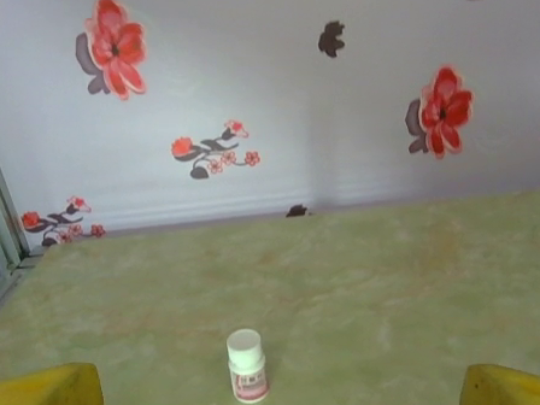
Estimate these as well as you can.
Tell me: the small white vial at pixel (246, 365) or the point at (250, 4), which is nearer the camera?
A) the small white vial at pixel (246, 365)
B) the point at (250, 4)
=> A)
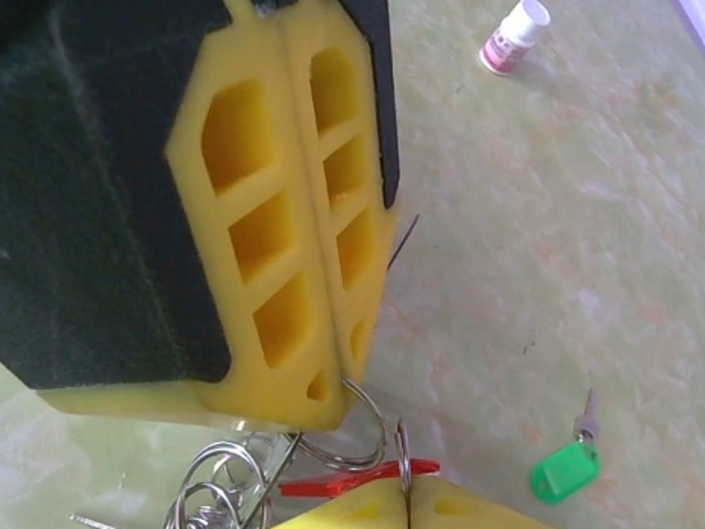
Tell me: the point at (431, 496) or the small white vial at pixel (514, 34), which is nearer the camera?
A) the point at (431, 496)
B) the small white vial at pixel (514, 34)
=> A)
